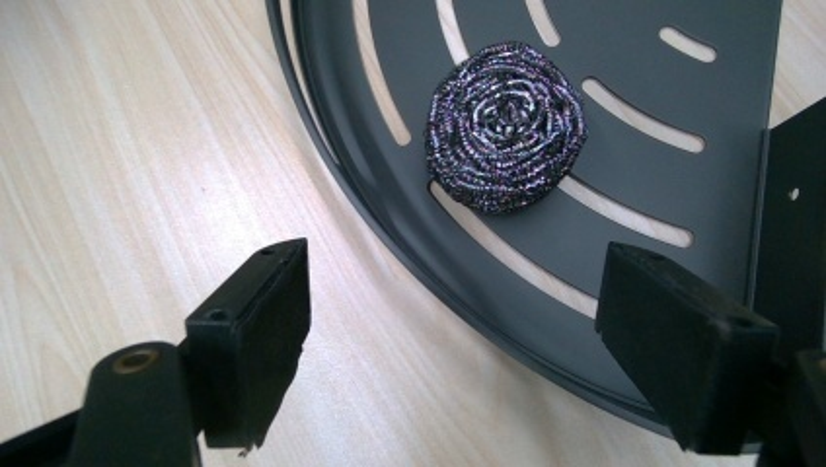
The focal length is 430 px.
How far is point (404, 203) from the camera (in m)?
0.19
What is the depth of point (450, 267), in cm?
18.1
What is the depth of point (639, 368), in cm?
8.3
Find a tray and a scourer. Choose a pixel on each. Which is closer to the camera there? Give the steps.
Tray: at (673, 107), depth ≈ 17.9 cm
Scourer: at (507, 125), depth ≈ 14.6 cm
Depths: 14.6 < 17.9
Closer: scourer
